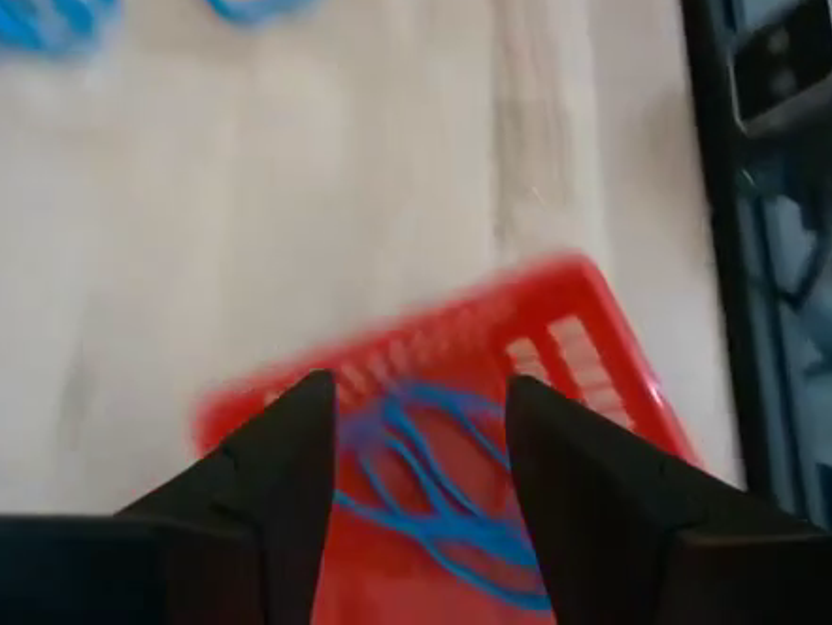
Euclidean distance to the red basket at x=536, y=323 from fingertips ... 10 cm
